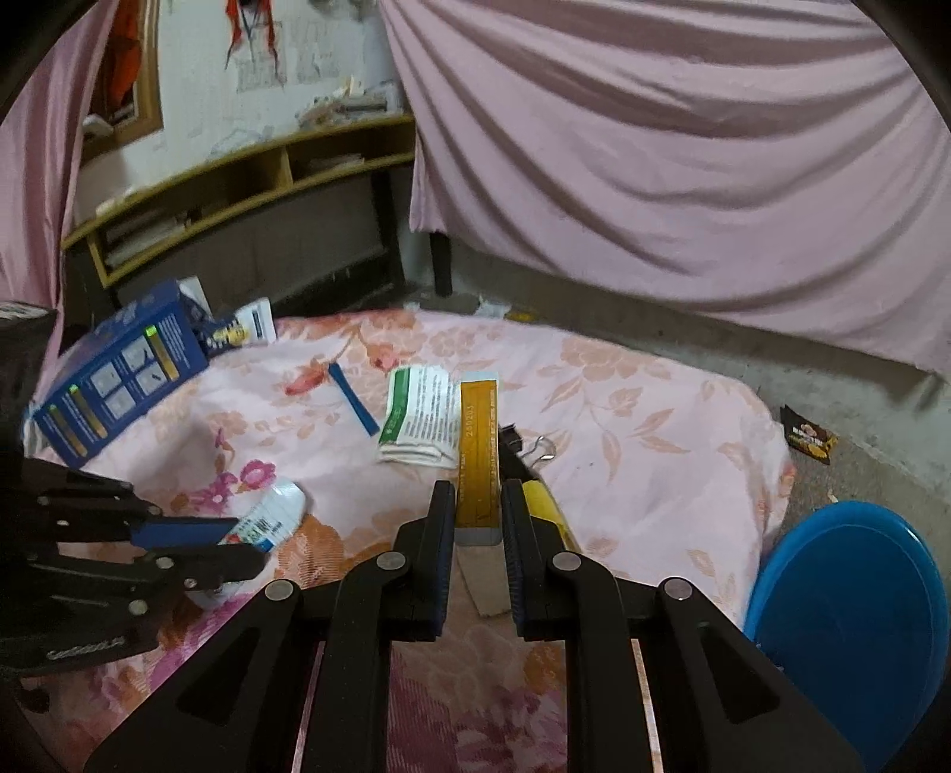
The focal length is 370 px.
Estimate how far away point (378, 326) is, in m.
0.288
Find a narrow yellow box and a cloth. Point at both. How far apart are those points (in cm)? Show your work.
Narrow yellow box: pixel (476, 505), depth: about 11.5 cm
Cloth: pixel (579, 157), depth: about 74.0 cm
Difference in the image plane: about 68.4 cm
Depth difference = 74.0 - 11.5 = 62.5 cm
Straight-line distance = sqrt(difference in the image plane^2 + depth difference^2) = sqrt(68.4^2 + 62.5^2) = 92.7 cm
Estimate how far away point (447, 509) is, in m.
0.105
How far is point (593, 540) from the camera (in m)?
0.144
